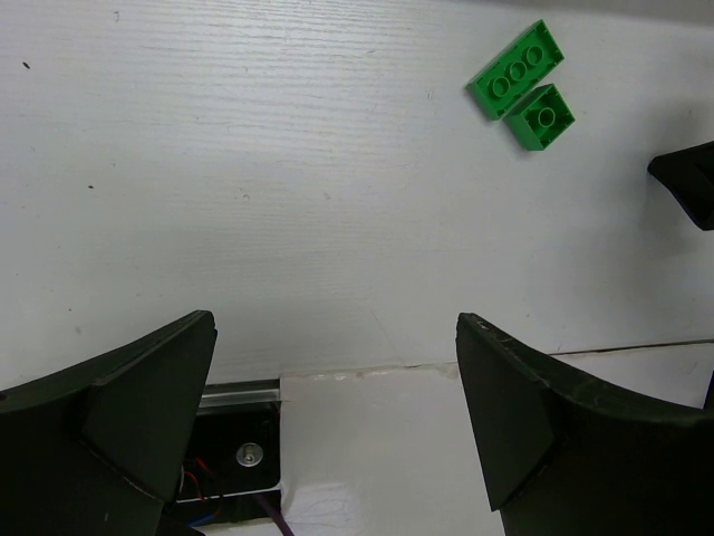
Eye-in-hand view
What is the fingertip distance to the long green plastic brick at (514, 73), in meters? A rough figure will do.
0.25 m
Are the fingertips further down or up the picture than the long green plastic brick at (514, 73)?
down
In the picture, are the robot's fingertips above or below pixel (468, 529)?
above
